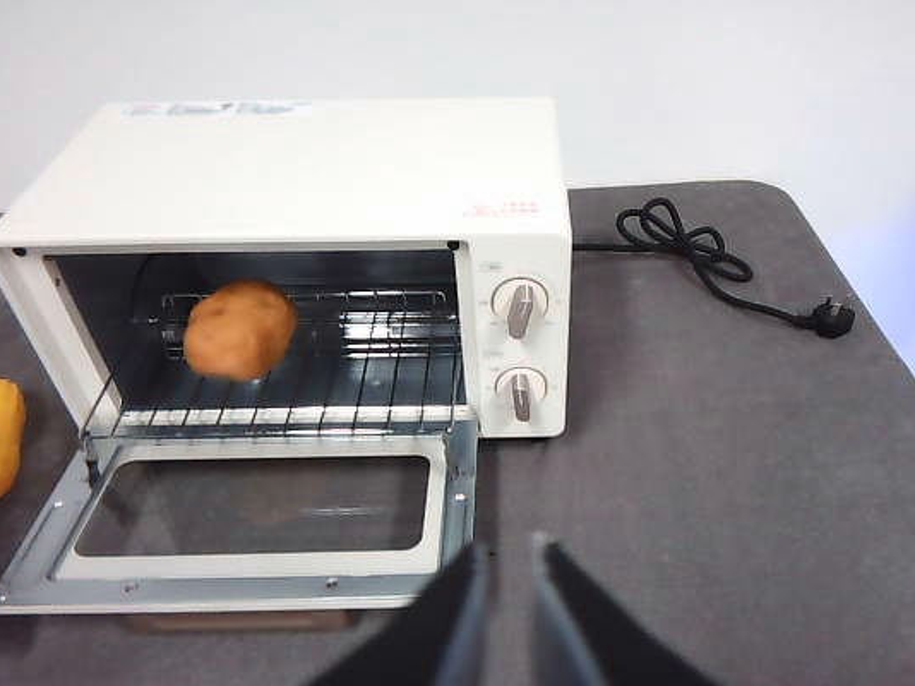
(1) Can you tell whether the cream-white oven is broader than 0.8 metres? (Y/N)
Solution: N
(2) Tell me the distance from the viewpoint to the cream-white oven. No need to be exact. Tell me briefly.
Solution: The cream-white oven is at a depth of 0.53 metres.
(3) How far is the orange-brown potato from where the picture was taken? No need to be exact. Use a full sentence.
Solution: In camera coordinates, the orange-brown potato has a depth of 0.51 metres.
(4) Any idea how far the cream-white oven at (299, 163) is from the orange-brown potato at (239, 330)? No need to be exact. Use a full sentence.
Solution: A straight line from the cream-white oven to the orange-brown potato would be 0.12 metres long.
